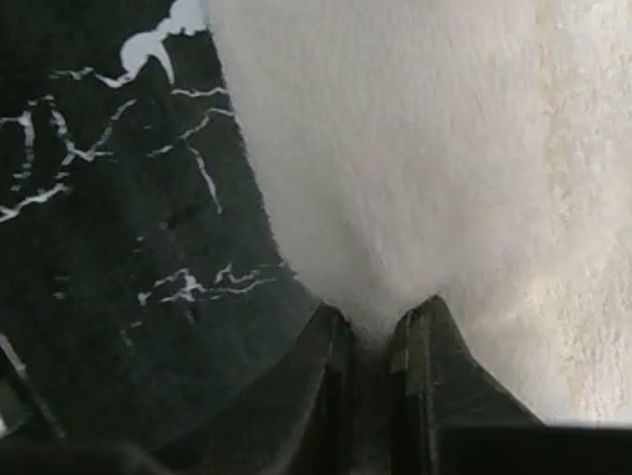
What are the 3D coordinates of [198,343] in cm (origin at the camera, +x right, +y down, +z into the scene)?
(-2.8, 2.6, 19.9)

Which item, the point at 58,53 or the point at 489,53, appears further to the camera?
the point at 58,53

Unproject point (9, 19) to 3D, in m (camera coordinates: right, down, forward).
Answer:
(-0.070, -0.051, 0.192)

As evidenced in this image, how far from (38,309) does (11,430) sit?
0.038m

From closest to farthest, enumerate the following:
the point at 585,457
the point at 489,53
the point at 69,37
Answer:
the point at 585,457
the point at 489,53
the point at 69,37

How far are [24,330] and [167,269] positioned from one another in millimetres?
45

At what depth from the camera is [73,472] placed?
3.5cm

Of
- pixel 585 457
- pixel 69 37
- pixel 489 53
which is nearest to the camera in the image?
pixel 585 457

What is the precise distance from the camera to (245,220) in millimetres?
187

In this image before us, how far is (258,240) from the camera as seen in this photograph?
18.7cm

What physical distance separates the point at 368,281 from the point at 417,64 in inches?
1.55

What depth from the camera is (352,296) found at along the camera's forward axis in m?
0.141

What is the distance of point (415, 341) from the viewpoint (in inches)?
4.51

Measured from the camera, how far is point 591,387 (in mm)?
154

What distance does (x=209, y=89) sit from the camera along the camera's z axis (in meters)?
0.182

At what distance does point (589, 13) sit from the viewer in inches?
5.42

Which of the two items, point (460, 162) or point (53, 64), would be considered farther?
point (53, 64)

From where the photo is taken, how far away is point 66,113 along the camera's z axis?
0.193 metres

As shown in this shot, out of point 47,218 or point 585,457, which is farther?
point 47,218

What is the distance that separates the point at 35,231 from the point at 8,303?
0.022 metres

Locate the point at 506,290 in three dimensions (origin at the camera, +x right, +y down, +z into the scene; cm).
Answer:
(3.7, 1.0, 15.0)

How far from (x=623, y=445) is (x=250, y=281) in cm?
16.0

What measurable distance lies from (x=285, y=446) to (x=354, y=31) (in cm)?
8.1
